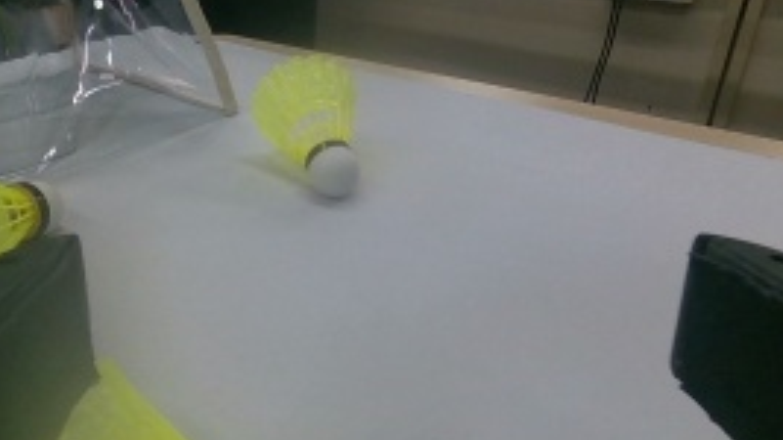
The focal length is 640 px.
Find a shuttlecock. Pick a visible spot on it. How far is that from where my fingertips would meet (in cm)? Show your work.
Where the fingertips would meet: at (375, 253), depth ≈ 11.2 cm
Shuttlecock: at (306, 92), depth ≈ 35.1 cm
Forward = object depth - fingertip depth = 35.1 - 11.2 = 23.9 cm
Right of the fingertips ≈ -1.9 cm
Down from the fingertips ≈ -7.4 cm
Distance = √(forward² + right² + down²) = √(23.9² + (-1.9)² + (-7.4)²) = 25.1 cm
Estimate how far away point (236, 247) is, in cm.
29.3
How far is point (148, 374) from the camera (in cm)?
21.9
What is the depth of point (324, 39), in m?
1.914
